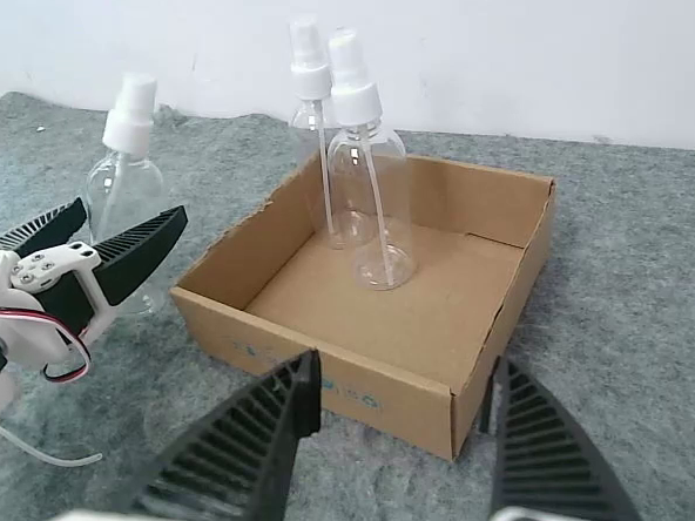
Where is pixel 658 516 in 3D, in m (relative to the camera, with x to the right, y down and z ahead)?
(0.149, 0.123, 0.249)

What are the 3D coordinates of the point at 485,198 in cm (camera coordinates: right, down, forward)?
(10.5, -4.7, 40.0)

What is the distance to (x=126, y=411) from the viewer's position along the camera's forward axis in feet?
1.164

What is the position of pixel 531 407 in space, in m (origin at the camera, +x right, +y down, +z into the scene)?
(0.037, 0.030, 0.106)

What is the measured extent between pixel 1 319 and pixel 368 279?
0.239 metres

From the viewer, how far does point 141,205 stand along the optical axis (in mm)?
349

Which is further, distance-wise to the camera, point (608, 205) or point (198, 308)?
point (608, 205)

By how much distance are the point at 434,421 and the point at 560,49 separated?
0.384m

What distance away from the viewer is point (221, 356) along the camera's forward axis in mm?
364

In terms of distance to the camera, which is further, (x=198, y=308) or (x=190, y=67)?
(x=190, y=67)

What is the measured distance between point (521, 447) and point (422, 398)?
0.160 metres

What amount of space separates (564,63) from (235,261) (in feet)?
1.167

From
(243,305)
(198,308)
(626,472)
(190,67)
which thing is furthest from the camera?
(190,67)

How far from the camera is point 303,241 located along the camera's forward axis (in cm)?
45.5

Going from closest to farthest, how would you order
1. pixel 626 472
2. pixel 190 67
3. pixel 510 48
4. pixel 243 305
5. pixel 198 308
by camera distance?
pixel 626 472 → pixel 198 308 → pixel 243 305 → pixel 510 48 → pixel 190 67

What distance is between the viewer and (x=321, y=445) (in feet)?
1.007

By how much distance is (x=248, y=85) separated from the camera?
641 millimetres

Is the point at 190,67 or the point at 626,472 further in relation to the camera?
the point at 190,67

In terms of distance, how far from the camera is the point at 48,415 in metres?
0.361

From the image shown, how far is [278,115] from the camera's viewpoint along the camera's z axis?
654 mm

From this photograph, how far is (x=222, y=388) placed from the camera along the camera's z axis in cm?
35.1

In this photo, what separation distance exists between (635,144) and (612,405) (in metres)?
0.328

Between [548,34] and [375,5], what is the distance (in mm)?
167
